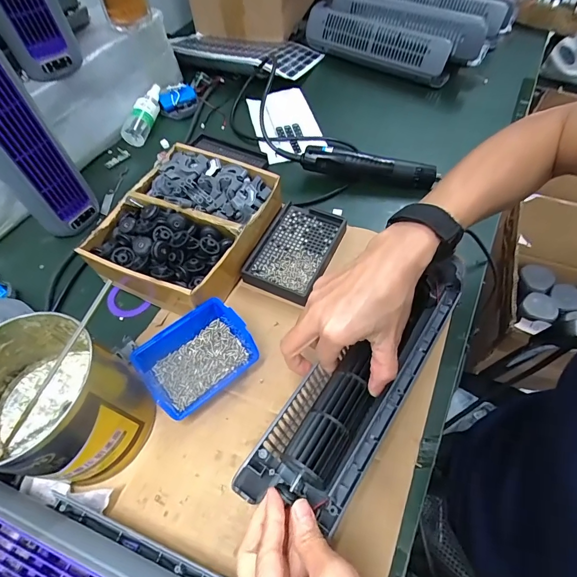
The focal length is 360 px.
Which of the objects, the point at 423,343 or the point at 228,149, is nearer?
the point at 423,343

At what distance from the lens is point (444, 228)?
290 millimetres

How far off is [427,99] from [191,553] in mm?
876

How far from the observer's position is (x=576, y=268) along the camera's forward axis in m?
0.911

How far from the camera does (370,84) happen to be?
0.791m

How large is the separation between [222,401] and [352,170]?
377 millimetres

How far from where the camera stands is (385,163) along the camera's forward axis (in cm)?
54.6

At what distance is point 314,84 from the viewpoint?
872 mm

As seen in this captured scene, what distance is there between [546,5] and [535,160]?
3.469 ft

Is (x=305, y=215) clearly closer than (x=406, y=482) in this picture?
No

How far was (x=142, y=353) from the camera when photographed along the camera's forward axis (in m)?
0.379

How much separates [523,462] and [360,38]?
824 mm

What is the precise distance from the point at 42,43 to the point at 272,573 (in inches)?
26.08

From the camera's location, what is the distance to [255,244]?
0.471 meters

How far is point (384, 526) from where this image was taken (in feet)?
1.053

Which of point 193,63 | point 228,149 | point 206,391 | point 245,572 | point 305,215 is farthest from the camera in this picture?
point 193,63

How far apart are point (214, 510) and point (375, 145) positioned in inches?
35.01

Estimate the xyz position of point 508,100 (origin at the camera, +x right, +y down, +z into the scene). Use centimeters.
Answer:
(51.5, -44.2, 85.2)

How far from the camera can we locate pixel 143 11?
0.609m

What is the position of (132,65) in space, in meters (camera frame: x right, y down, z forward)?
(-0.274, -0.393, 0.639)

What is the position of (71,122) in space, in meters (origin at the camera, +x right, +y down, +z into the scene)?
(-0.330, -0.253, 0.553)

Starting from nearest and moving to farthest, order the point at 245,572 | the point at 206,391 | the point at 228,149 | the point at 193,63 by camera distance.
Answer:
the point at 245,572 < the point at 206,391 < the point at 228,149 < the point at 193,63

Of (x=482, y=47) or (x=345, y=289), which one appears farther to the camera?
(x=482, y=47)
